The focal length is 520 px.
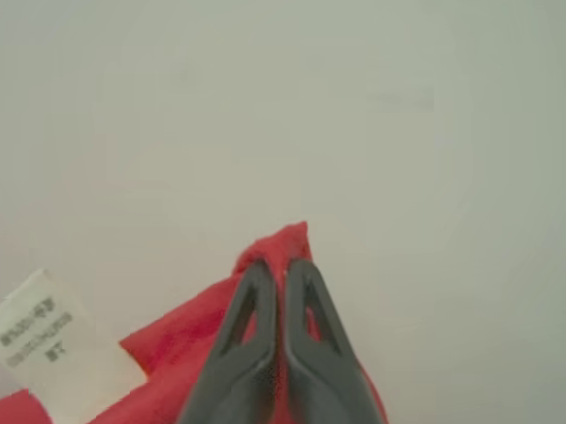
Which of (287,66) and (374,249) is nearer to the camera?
(374,249)

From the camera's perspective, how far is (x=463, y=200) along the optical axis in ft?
0.862

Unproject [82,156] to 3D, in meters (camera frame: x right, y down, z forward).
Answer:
(-0.115, -0.031, 0.304)

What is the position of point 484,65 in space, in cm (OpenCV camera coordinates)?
(10.4, -7.5, 27.2)

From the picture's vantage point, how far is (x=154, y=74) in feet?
0.962

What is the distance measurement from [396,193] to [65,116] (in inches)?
7.49

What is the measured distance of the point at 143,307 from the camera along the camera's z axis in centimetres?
23.9

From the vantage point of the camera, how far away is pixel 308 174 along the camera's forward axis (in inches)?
10.80

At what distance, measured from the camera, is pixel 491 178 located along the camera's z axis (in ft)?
0.868

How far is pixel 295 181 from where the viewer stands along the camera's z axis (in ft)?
0.902

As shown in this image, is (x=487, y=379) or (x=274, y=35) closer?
(x=487, y=379)

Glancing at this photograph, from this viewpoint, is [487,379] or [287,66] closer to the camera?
[487,379]

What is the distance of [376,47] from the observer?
10.95 inches

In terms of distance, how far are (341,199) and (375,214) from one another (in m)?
0.019

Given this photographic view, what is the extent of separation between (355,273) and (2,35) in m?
0.240

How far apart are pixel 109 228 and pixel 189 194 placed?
0.049 m

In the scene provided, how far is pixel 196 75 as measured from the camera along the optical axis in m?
0.289

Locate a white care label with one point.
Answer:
(56, 349)
